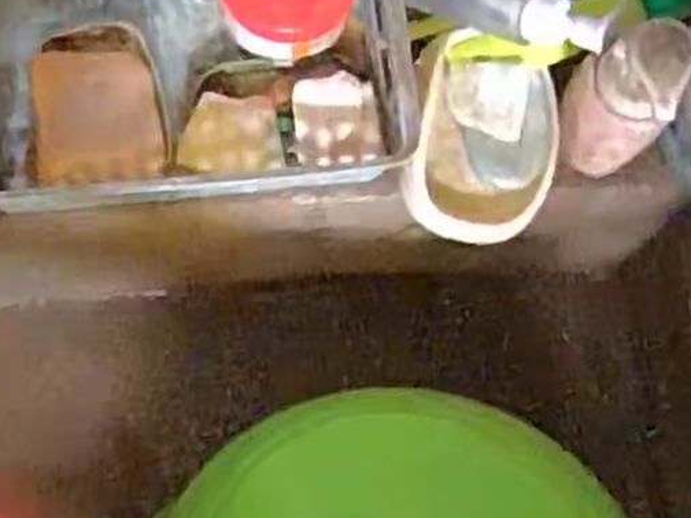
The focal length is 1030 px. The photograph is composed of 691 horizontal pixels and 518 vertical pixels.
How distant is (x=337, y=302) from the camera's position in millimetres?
828

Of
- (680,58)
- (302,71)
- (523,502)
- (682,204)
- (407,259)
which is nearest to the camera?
(680,58)

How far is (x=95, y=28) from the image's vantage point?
2.117ft

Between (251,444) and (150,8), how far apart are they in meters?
0.285

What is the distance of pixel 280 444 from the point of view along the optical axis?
612 millimetres

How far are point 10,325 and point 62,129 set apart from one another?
0.243m

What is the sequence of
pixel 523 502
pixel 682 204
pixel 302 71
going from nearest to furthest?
1. pixel 523 502
2. pixel 302 71
3. pixel 682 204

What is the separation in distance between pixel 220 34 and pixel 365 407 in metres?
0.251

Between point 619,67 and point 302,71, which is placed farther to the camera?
point 302,71

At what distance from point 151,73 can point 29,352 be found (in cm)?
28.2

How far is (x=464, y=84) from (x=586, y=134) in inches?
3.12

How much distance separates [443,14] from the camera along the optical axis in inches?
25.45

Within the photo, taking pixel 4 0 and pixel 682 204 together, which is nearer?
pixel 4 0

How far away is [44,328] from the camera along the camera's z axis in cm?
81.2

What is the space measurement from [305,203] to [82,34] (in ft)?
0.567

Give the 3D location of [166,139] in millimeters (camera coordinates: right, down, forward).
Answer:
(-109, -73, 628)

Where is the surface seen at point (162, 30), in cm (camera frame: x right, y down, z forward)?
(-11.7, -14.6, 66.2)

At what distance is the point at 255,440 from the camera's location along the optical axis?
0.615 metres

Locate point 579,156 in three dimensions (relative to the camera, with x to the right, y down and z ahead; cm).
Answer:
(13.9, -6.1, 61.7)

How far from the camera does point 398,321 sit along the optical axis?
0.812 metres

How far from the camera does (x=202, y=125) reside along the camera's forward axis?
2.029 ft

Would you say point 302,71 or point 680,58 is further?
point 302,71

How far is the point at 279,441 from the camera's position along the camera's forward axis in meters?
0.612
